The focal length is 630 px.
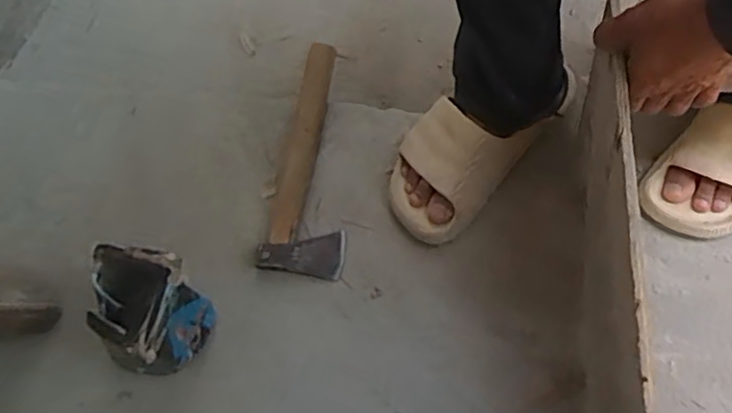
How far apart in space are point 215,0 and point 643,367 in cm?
116.2

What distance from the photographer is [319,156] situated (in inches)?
32.11

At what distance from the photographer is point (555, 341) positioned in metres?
0.66

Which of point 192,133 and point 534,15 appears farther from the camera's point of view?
point 192,133

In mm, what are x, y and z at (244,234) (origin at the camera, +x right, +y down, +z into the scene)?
(-143, 32, 801)

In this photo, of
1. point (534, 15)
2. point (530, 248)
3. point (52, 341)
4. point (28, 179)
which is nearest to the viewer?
point (534, 15)

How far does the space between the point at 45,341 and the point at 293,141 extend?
1.163ft

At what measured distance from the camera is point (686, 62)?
0.44 m

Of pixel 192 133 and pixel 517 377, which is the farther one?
pixel 192 133

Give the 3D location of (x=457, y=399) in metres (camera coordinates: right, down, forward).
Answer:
(0.098, 0.198, 0.663)

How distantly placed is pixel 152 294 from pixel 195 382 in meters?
0.16

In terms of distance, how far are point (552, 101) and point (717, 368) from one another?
1.119ft

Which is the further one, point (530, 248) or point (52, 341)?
point (52, 341)

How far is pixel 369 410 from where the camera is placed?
2.216 ft

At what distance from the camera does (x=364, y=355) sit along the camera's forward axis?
70.2cm

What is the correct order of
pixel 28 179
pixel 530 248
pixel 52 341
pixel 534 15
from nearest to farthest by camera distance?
pixel 534 15
pixel 530 248
pixel 52 341
pixel 28 179

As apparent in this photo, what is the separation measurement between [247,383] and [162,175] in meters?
0.29

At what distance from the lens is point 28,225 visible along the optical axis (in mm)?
868

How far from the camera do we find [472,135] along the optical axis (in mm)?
720

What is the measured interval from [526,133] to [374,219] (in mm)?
211

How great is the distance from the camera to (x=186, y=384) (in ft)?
2.42

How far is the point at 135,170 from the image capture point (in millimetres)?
855

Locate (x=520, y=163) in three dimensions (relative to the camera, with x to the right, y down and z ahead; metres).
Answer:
(0.189, -0.052, 0.743)
